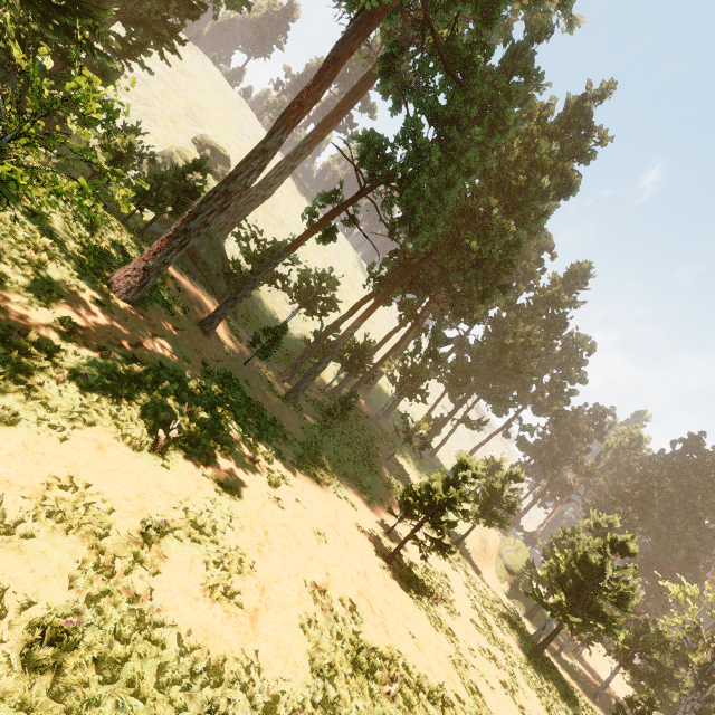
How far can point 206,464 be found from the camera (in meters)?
10.2

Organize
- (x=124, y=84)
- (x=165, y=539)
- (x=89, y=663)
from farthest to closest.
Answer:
(x=124, y=84), (x=165, y=539), (x=89, y=663)

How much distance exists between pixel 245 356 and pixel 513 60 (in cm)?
2312

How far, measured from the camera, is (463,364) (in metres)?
44.4

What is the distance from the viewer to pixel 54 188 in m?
6.84

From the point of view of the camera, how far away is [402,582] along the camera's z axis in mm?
15281

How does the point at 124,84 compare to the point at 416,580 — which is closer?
the point at 416,580

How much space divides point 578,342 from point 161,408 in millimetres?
57730

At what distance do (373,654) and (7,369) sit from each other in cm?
965

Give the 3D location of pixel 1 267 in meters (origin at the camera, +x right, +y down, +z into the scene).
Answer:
(-9.20, -2.32, 9.24)

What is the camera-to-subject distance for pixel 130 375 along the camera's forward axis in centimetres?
1046

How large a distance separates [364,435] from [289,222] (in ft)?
141

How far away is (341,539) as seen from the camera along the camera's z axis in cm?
1393

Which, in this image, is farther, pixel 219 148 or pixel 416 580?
pixel 219 148

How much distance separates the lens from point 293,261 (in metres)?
35.9

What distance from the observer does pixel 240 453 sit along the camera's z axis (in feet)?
41.1

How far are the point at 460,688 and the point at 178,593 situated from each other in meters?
10.5

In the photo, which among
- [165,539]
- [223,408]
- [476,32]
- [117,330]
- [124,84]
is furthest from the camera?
[124,84]

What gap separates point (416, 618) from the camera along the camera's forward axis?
1301 cm

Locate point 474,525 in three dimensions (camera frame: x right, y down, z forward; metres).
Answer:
(10.29, 14.81, 31.50)

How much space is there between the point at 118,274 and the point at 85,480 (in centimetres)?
944

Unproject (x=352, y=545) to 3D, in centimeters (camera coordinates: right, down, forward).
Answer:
(-20, 759, 1442)

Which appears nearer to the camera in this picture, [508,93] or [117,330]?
[117,330]
